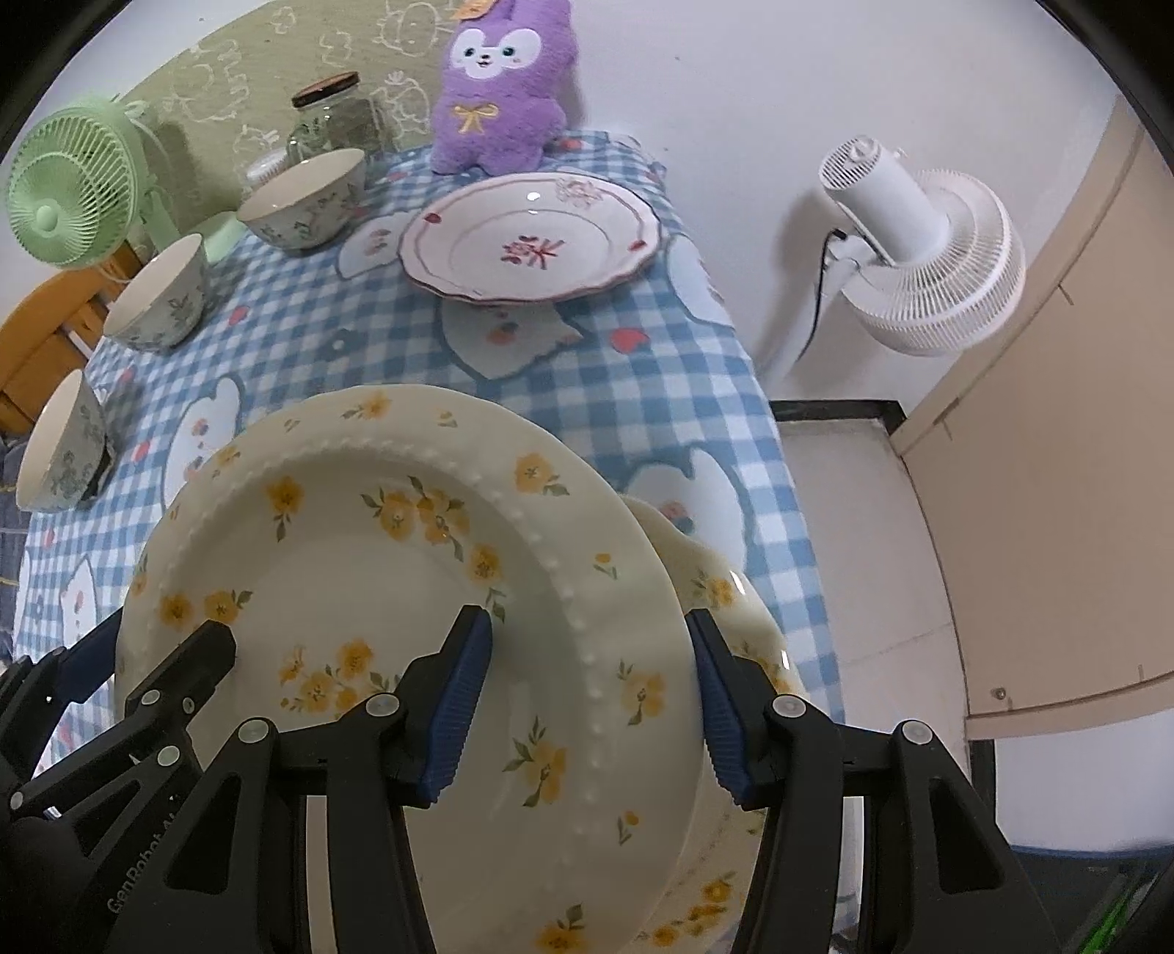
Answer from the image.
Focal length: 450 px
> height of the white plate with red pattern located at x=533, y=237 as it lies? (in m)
It's 0.029 m tall.
